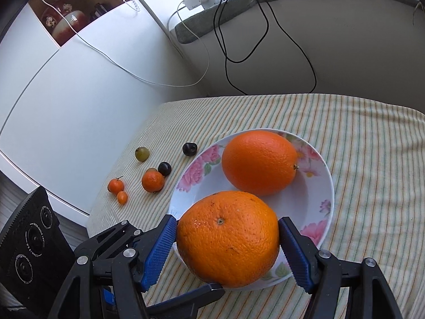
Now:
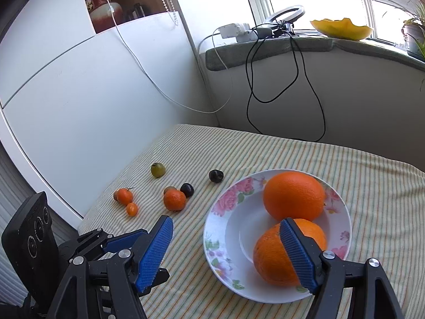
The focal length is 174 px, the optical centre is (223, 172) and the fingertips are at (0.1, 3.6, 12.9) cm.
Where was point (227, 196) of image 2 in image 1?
[192, 169]
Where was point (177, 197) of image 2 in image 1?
[152, 178]
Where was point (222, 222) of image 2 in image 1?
[189, 198]
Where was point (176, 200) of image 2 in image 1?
[151, 181]
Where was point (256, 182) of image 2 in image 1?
[222, 149]
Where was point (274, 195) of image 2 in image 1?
[230, 161]
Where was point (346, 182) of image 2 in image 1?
[335, 135]
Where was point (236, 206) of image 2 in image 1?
[203, 178]
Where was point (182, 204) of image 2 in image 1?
[159, 184]
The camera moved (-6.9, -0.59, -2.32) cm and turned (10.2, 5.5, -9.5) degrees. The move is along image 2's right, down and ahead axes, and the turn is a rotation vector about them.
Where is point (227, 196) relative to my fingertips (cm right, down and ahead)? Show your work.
Same point in image 1: (192, 169)
Lens distortion: small
Without the rotation = (192, 169) rotated by (-10.2, -5.5, 9.5) degrees = (172, 194)
Disparity in x = 172 - 227 = -55 px
Pixels from centre = 172 - 223 = -51 px
Depth = (focal length * move right - pixels from centre * move ahead) / disparity = (174 * (-6.9) - (-51) * (-2.32)) / (-55) = (-1200.6 - 118.32) / (-55) = -1318.92 / (-55) = 24.0 cm
Right of the camera = (x - centre x) * depth / focal length = (227 - 223) * 24.0 / 174 = 0.6 cm
Down from the camera = (y - centre y) * depth / focal length = (196 - 172) * 24.0 / 174 = 3.3 cm
From the fingertips = (right, down, depth) - fingertips = (0.6, 3.3, 24.0) - (0.1, 3.6, 12.9) = (0.5, -0.3, 11.1) cm
Between the fingers? no
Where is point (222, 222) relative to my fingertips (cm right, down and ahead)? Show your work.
Same point in image 1: (189, 198)
Lens distortion: small
Without the rotation = (189, 198) rotated by (-10.2, -5.5, 9.5) degrees = (163, 224)
Disparity in x = 163 - 222 = -59 px
Pixels from centre = 163 - 223 = -60 px
Depth = (focal length * move right - pixels from centre * move ahead) / disparity = (174 * (-6.9) - (-60) * (-2.32)) / (-59) = (-1200.6 - 139.2) / (-59) = -1339.8 / (-59) = 22.7 cm
Right of the camera ~ -0.1 cm
Down from the camera ~ 6.7 cm
From the fingertips = (right, down, depth) - fingertips = (-0.1, 6.7, 22.7) - (0.1, 3.6, 12.9) = (-0.2, 3.1, 9.8) cm
Between the fingers? no
